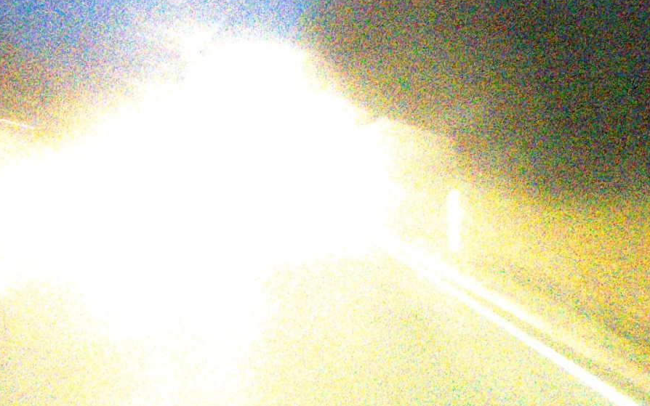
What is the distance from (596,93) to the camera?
24.4 m

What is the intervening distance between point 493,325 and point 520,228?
9443 mm

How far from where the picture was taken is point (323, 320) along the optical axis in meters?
11.9

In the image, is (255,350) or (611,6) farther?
(611,6)

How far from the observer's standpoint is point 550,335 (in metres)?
10.3

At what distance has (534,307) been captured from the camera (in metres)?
12.2

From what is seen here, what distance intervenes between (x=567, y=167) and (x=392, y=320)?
12188 mm

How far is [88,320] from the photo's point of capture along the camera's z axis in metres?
11.5

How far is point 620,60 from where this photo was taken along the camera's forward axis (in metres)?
20.7

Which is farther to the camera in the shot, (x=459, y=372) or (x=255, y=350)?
(x=255, y=350)

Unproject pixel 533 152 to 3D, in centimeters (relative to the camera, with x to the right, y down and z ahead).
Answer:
(484, -112, 2720)

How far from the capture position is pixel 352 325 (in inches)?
442

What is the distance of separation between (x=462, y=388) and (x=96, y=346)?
330 centimetres

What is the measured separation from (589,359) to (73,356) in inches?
160

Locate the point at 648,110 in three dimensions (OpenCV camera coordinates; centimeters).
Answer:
(559, -152, 2027)

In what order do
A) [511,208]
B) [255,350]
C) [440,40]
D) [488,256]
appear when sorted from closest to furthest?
[255,350]
[488,256]
[511,208]
[440,40]

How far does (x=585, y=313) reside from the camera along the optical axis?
36.8 feet

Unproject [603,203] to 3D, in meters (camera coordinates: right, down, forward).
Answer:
(4.45, 0.00, 18.74)

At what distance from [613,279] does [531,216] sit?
263 inches

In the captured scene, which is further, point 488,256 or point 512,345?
point 488,256

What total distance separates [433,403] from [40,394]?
2.61 meters

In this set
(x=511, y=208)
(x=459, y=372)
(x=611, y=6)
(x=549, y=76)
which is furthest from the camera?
(x=549, y=76)

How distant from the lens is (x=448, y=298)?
13964mm
